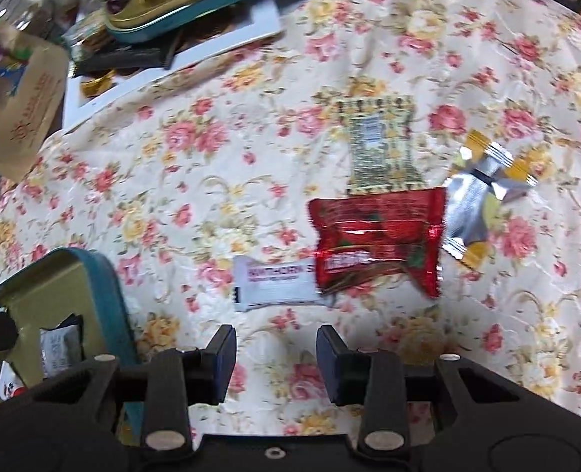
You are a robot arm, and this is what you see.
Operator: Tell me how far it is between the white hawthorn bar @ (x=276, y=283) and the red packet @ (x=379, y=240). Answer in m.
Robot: 0.068
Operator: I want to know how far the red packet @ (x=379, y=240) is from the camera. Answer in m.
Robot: 0.196
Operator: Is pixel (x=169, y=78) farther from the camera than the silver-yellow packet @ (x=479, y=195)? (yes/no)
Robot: Yes
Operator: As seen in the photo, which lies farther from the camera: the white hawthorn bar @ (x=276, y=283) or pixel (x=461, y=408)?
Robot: white hawthorn bar @ (x=276, y=283)
